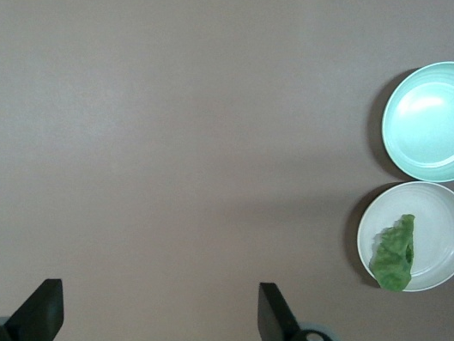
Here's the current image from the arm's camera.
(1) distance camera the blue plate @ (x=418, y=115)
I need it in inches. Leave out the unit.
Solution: 22.2
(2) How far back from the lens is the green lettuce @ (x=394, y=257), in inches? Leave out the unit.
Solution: 22.3
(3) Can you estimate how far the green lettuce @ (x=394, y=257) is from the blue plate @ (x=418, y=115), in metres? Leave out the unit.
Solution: 0.246
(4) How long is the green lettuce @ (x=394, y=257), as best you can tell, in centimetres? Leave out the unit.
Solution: 12.0
